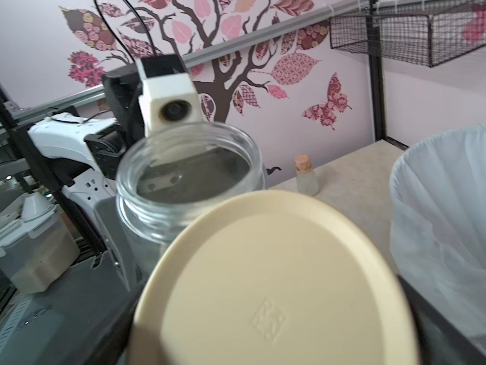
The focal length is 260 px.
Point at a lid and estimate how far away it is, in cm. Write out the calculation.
Pixel: (271, 296)
Edges: (145, 287), (400, 287)
Apparent size = 400 - 145 = 255 px
Actual size: about 7.3 cm
Distance from the camera = focal length * actual size / apparent size = 260 * 7.3 / 255 = 7.4 cm
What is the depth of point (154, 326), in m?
0.072
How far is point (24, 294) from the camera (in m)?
0.731
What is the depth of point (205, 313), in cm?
7.2
